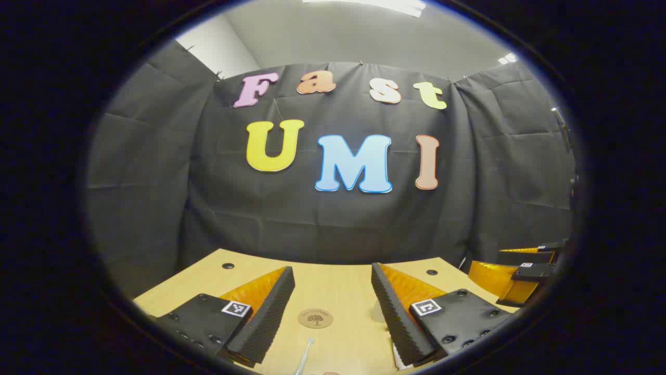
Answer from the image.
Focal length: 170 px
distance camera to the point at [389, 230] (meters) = 0.831
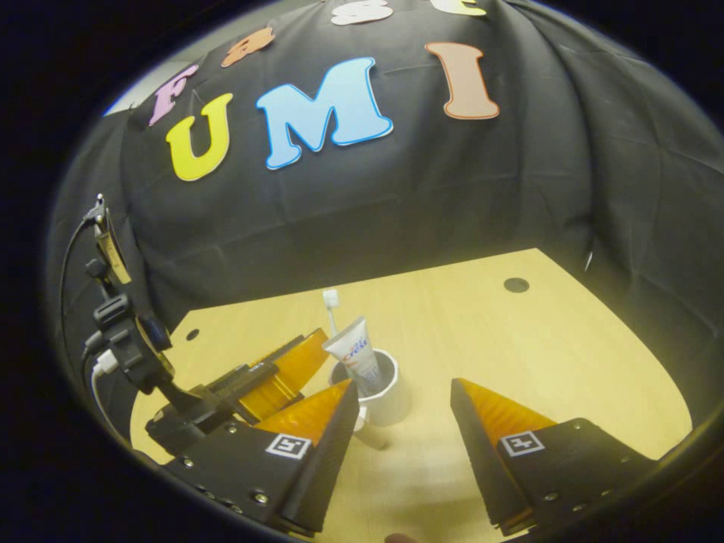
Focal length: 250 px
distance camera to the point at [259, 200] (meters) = 0.595
